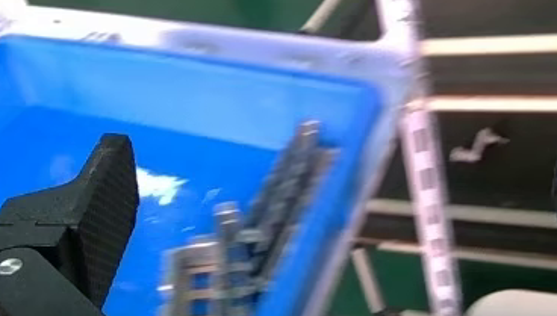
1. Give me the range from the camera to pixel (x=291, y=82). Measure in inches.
19.6 inches
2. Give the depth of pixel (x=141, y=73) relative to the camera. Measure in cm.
54.8 centimetres
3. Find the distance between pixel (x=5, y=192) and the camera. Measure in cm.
52.1 centimetres
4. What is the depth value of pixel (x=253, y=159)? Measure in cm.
52.6 centimetres
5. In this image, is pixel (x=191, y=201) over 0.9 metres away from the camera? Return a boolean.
False
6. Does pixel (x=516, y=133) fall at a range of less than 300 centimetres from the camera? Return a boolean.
True
